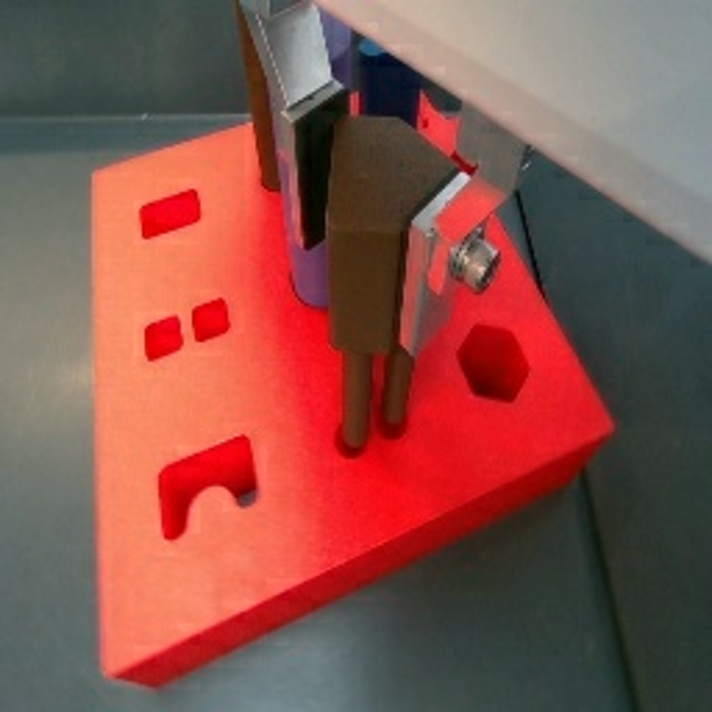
**Please verify whether the lens is less than 0.8 metres from pixel (240, 118).**
yes

**what is distance of pixel (343, 507) to the camera
Give it in metres.**
About 0.186 metres from the camera.

**Farther one, pixel (93, 602) or pixel (198, 229)?**
Pixel (198, 229) is more distant.

**Which of the two, pixel (162, 432) or pixel (146, 246), is further from the camera?**
Pixel (146, 246), I'd say.

**Is pixel (387, 401) more than 0.3 metres from where the picture was taken?**
no

**I want to know how far pixel (146, 246) is from pixel (387, 401). Give it in metres.**
roughly 0.163 metres

**Distance from pixel (240, 118) to pixel (93, 602)? Give it in metres.**
Approximately 0.302 metres.

